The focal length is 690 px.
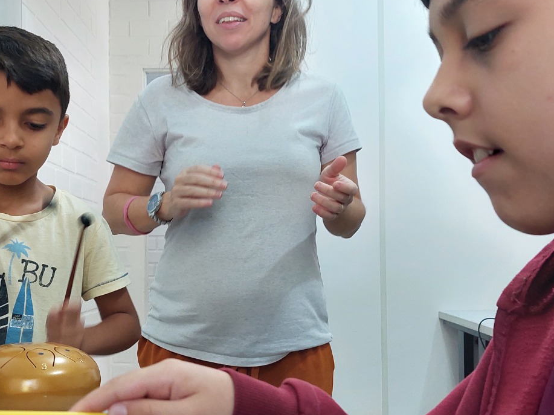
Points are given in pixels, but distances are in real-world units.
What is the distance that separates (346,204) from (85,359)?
58 cm

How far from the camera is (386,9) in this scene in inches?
102

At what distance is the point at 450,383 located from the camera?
2.50 metres

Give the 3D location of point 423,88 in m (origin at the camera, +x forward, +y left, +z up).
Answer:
(2.59, -0.53, 0.43)

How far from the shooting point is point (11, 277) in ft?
4.29

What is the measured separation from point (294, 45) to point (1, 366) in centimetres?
93

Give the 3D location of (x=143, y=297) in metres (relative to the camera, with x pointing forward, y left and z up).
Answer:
(4.00, 0.78, -0.53)

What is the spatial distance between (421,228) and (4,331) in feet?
5.51

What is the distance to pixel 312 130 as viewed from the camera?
1.37 meters

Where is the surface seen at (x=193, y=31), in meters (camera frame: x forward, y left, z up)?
(1.46, 0.17, 0.36)

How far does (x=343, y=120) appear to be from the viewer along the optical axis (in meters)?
1.42

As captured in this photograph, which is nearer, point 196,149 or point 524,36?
point 524,36

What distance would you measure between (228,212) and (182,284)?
0.53 feet

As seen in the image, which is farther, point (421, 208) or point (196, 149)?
point (421, 208)

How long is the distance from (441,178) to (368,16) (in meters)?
0.64

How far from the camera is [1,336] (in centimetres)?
124

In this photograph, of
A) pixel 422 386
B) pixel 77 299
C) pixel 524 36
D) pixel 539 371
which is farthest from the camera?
pixel 422 386

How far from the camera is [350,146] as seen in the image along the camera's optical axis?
1415 mm

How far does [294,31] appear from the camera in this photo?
1467 mm

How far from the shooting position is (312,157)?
136cm

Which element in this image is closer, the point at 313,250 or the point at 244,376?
the point at 244,376

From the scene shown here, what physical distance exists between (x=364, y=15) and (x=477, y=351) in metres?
1.26

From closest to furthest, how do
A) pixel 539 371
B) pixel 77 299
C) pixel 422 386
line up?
pixel 539 371 < pixel 77 299 < pixel 422 386
